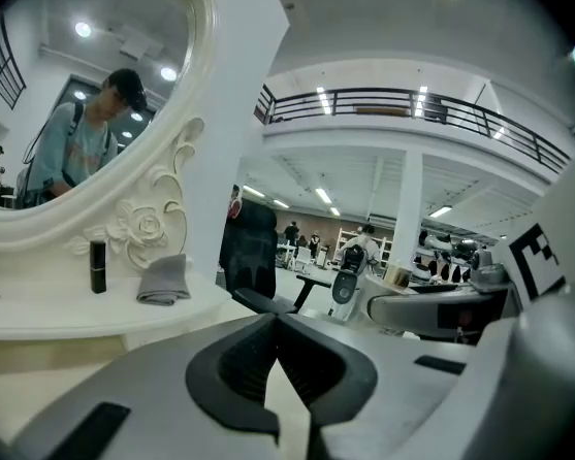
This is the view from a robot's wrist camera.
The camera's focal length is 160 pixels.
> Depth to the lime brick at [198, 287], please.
I can't answer that: there isn't a lime brick in the photo.
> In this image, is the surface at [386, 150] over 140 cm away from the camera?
yes
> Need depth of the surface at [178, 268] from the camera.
approx. 23.4 cm
